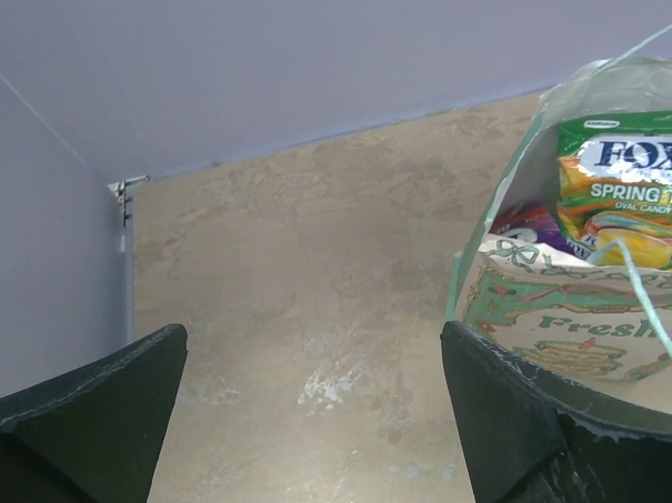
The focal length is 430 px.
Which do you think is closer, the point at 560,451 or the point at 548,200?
the point at 560,451

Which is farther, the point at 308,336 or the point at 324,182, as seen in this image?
the point at 324,182

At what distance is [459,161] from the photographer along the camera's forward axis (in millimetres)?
597

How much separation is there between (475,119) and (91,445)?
64.0 centimetres

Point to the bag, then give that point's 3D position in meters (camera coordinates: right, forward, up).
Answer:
(553, 322), at (0.164, 0.323, -0.054)

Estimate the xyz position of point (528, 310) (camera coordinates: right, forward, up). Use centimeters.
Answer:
(14.1, 31.5, -4.3)

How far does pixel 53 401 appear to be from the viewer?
0.081m

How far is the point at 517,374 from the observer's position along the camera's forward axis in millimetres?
95

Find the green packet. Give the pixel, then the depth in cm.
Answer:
(625,182), 32.6 cm

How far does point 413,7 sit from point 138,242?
461 mm

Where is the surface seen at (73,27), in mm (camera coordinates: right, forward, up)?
(-271, 445, 232)

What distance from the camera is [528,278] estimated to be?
275 mm

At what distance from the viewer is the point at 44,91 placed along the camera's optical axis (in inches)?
19.60

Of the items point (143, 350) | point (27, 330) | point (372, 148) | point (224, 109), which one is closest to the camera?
point (143, 350)

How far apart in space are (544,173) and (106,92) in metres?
0.499

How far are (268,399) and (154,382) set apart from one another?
38.2cm

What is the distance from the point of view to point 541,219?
387 mm

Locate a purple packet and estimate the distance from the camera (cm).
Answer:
[528,225], 38.7 cm

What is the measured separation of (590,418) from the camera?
0.068m

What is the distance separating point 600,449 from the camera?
0.062m
